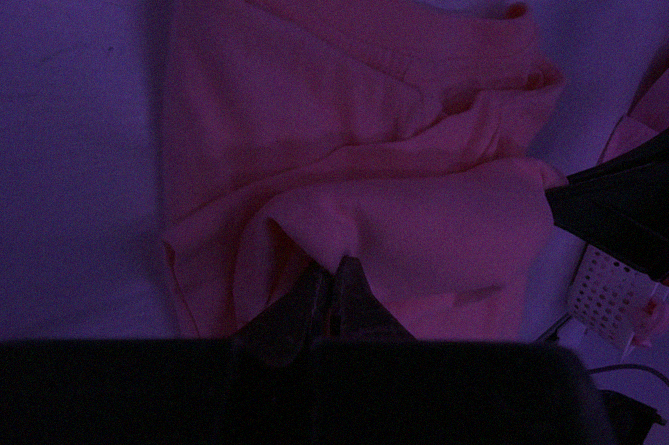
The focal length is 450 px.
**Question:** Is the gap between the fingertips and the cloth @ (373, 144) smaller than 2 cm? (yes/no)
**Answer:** no

